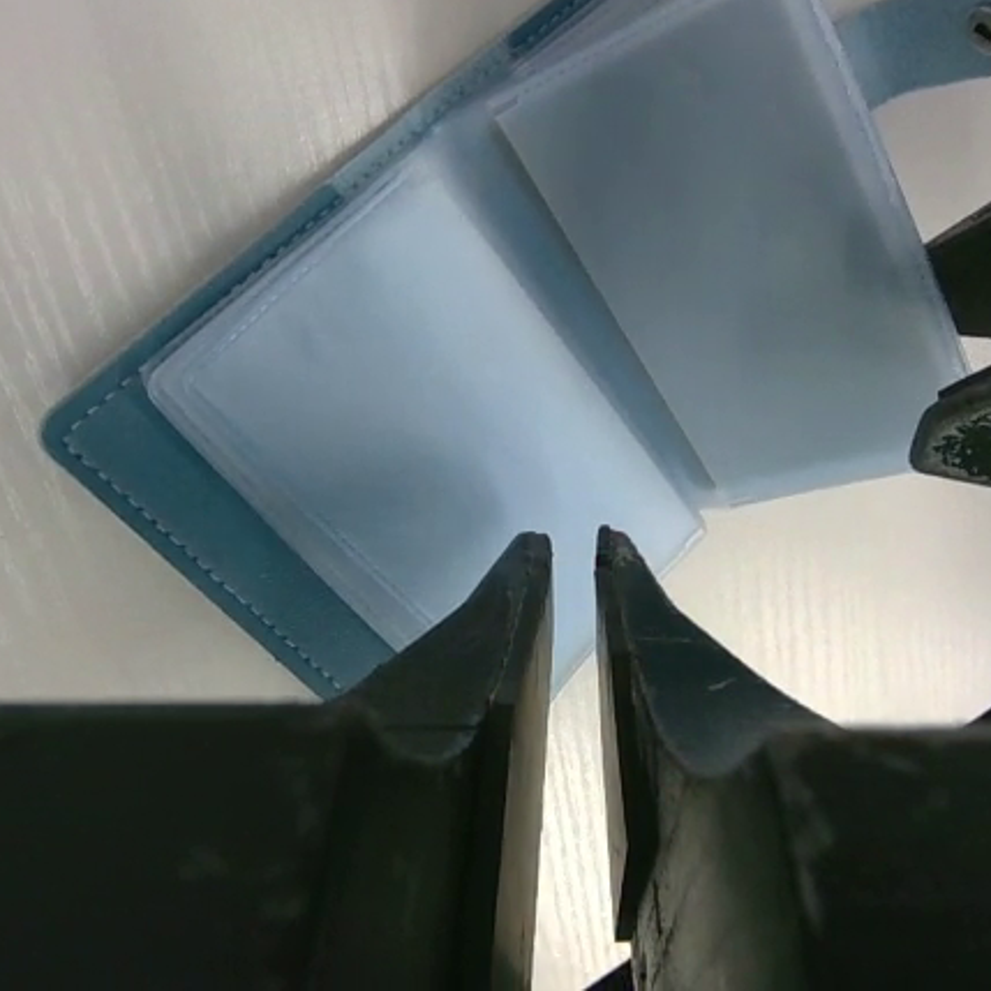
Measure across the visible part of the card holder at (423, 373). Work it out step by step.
Real span ≈ 13.4 cm
Opposite edges: (229, 613), (867, 116)
Span in pixels = √((867 − 229)² + (613 − 116)²) = 809 px
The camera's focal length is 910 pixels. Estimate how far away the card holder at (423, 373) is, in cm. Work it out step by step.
Depth = focal length × real span ÷ span in pixels = 910 × 13.4 ÷ 809 = 15.1 cm
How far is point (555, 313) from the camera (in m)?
0.171
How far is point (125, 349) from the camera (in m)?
0.138
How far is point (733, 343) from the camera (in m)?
0.166
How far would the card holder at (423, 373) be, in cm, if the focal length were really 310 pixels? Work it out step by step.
Depth = focal length × real span ÷ span in pixels = 310 × 13.4 ÷ 809 = 5.1 cm
